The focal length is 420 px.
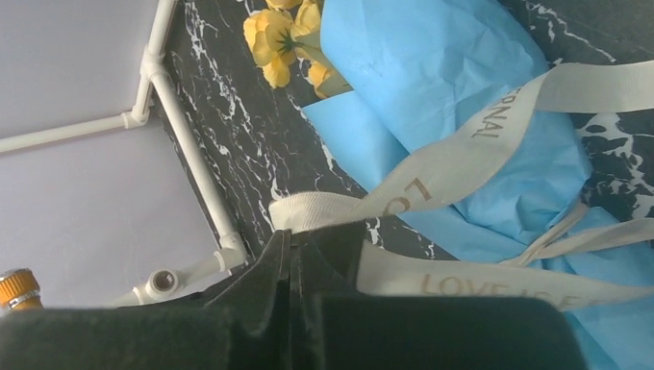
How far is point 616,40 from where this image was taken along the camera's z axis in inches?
9.27

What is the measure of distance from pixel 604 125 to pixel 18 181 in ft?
2.77

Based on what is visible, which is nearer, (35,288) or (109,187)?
(35,288)

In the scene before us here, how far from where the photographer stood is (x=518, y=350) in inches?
1.27

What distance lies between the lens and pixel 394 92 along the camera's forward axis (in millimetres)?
235

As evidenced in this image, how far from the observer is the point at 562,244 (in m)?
0.23

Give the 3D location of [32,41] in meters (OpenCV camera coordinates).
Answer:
(-0.417, -0.203, 0.556)

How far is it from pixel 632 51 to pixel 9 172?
87.1 cm

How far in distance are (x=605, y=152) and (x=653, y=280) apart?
3.03 inches

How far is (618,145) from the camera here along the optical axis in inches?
9.76

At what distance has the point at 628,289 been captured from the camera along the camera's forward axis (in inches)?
7.88

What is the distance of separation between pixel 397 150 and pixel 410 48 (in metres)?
0.07

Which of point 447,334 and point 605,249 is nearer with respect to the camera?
point 447,334

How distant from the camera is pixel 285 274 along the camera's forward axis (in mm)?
103

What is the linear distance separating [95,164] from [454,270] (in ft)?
2.62

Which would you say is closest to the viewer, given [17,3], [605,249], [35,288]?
[605,249]

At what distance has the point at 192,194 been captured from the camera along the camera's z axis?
861mm

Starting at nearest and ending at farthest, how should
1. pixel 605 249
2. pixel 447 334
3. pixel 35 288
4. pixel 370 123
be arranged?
pixel 447 334 → pixel 605 249 → pixel 370 123 → pixel 35 288

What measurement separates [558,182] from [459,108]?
0.07m

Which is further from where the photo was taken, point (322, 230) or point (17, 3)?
point (17, 3)

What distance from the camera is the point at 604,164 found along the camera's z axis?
256 millimetres

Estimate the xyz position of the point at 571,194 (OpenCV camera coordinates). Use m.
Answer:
(0.131, 0.005, 0.233)

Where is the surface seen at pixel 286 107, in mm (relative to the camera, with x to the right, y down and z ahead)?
(-47, -89, 474)
